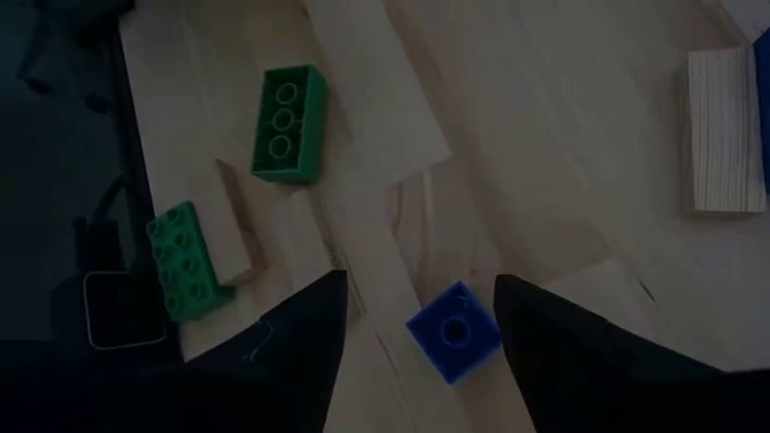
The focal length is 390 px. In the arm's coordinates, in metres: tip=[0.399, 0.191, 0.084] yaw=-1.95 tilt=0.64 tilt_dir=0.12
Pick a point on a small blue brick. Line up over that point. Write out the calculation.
Small blue brick: pixel (452, 328)
Spot straight below the gripper: (465, 288)
Error right in the picture ~ -0.006 m
Error up in the picture ~ -0.017 m
Picture right, in the arm's axes = (cos(yaw), sin(yaw)) = (cos(-1.95), sin(-1.95)) = (-0.370, -0.929)
Picture up, in the arm's axes = (-sin(yaw), cos(yaw)) = (0.929, -0.370)
Move = error right * picture right + error up * picture up = -0.006 * (-0.370, -0.929) + (-0.017) * (0.929, -0.370) = (-0.014, 0.012) m
Target = tip + move = (0.399, 0.191) + (-0.014, 0.012) = (0.385, 0.203) m
Length of the move = sqrt((-0.014)**2 + 0.012**2) = 0.018 m
Lined up before moving (within 0.02 m)? 0.018 < 0.02, so yes
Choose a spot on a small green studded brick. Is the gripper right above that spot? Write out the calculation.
Small green studded brick: pixel (194, 294)
Spot straight below the gripper: (465, 288)
Error right in the picture ~ -0.152 m
Error up in the picture ~ -0.003 m
Picture right, in the arm's axes = (cos(yaw), sin(yaw)) = (cos(-1.95), sin(-1.95)) = (-0.370, -0.929)
Picture up, in the arm's axes = (-sin(yaw), cos(yaw)) = (0.929, -0.370)
Move = error right * picture right + error up * picture up = -0.152 * (-0.370, -0.929) + (-0.003) * (0.929, -0.370) = (0.053, 0.142) m
Target = tip + move = (0.399, 0.191) + (0.053, 0.142) = (0.452, 0.333) m
Length of the move = sqrt(0.053**2 + 0.142**2) = 0.152 m
Lined up (within 0.02 m)? 0.152 >= 0.02, so no
